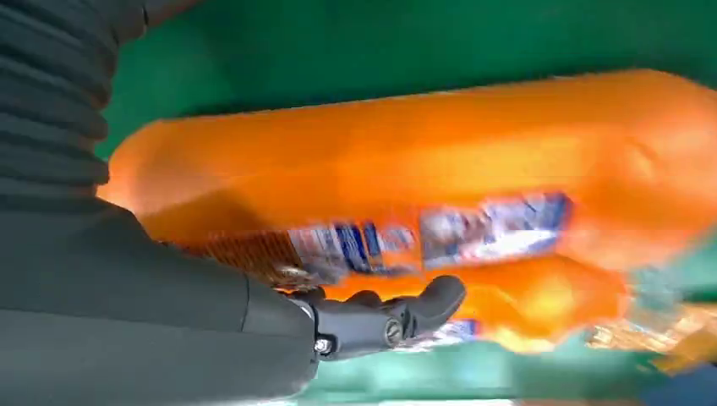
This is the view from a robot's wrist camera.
From the camera's point of view, is the spot at pixel <513, 381> more than 40 centimeters away? Reply YES or NO. -> YES
From the spot at pixel <261, 65>, how far is the spot at pixel <545, 377>? Roughly is fine. -> 54 centimeters
Compute the depth of the spot at pixel <455, 147> in camera coordinates. Roughly is fine. -> 13 centimeters
What is the depth value of the spot at pixel <261, 65>? Roughly is fine. -> 15 centimeters
Can you tell how far the spot at pixel <485, 386> is from the camera? Roughly is fine. -> 56 centimeters
